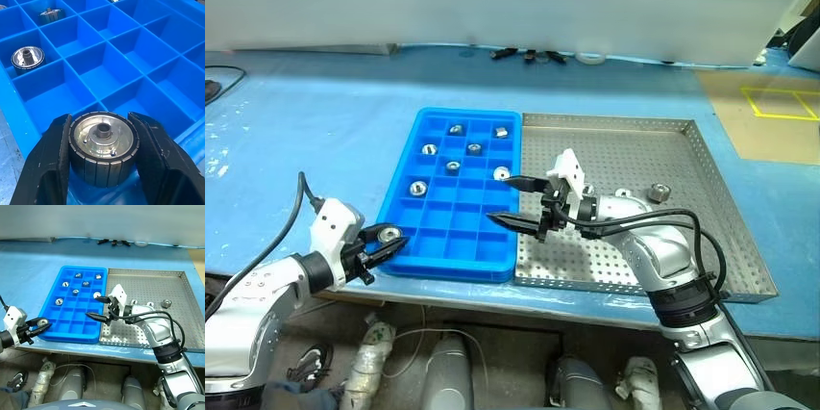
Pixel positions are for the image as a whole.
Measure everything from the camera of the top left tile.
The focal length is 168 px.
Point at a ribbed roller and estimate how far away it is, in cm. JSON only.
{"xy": [102, 147], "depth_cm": 7.5}
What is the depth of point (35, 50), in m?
0.18
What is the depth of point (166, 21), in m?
0.21
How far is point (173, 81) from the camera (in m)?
0.18
